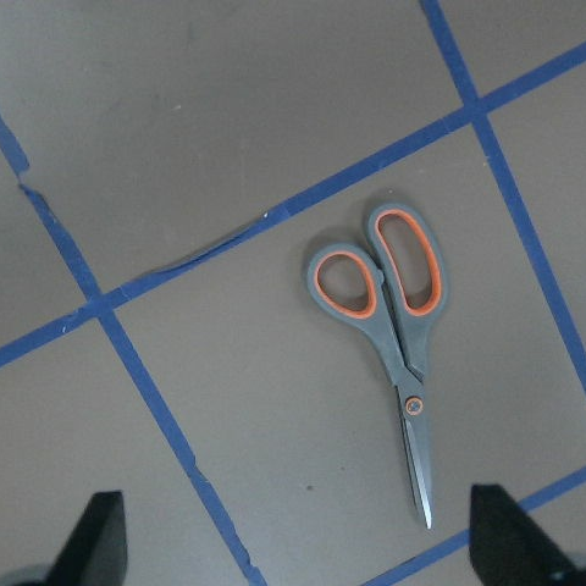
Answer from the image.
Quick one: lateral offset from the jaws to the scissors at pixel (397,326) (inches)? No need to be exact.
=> 3in right
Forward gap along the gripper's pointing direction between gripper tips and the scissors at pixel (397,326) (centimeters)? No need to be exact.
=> Around 17cm
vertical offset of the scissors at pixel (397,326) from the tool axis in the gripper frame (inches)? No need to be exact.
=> 1in up
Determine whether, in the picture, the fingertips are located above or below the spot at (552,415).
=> Below
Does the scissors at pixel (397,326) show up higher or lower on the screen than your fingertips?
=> Higher
